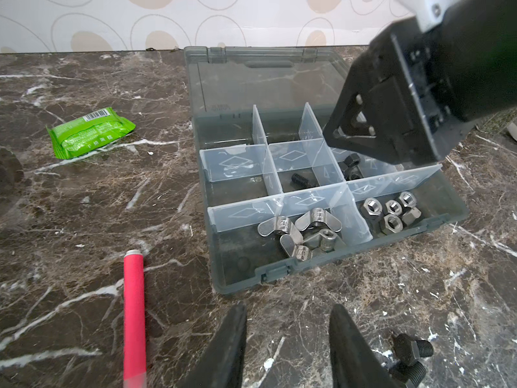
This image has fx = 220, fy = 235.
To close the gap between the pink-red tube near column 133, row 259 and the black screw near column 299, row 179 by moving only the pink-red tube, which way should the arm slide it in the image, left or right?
right
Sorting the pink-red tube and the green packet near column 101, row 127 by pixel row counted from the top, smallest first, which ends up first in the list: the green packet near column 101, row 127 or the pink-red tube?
the green packet
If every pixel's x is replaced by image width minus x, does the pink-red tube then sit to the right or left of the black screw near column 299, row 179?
right
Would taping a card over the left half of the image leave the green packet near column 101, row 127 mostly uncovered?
no
